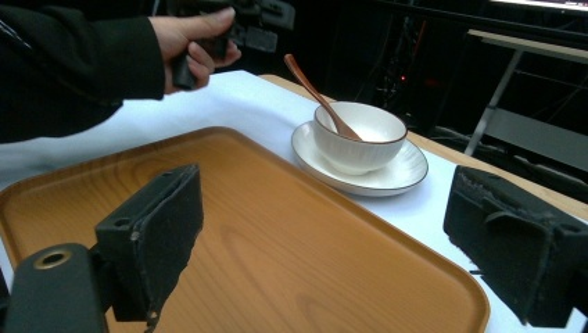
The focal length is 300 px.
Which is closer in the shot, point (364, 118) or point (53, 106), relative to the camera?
point (53, 106)

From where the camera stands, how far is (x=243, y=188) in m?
0.341

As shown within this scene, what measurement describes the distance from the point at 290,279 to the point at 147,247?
0.650 feet

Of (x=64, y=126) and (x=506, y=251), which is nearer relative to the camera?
(x=506, y=251)

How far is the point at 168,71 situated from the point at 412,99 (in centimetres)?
194.2

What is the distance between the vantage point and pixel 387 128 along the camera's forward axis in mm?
393

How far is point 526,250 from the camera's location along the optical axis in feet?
0.213

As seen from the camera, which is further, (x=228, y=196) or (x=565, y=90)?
(x=565, y=90)

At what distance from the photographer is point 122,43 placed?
291mm

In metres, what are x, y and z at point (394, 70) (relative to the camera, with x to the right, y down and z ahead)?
(0.646, -0.615, 1.923)

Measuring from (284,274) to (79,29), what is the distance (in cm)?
28.3

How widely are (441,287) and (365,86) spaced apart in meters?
1.819

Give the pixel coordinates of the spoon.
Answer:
(315, 93)

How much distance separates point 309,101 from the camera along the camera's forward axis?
0.606 meters

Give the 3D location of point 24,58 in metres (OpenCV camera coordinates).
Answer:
(-0.226, -0.090, 0.251)

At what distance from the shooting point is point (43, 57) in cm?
25.6

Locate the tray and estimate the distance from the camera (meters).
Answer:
(276,236), 0.285 meters

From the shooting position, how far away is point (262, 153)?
15.76 inches

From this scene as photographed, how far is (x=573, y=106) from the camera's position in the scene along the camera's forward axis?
143.5cm
